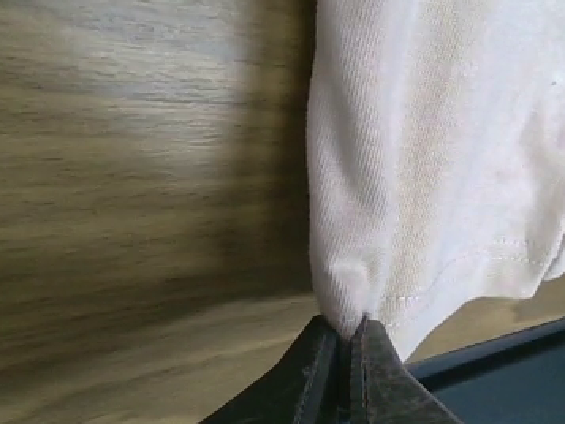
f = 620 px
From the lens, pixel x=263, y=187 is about six inches away.
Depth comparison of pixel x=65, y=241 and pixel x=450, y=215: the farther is pixel x=450, y=215.
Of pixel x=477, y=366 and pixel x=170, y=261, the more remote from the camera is pixel x=477, y=366.
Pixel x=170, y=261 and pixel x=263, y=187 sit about one inch from each other.
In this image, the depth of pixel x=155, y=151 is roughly five inches.
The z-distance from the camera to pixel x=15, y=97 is four inches.
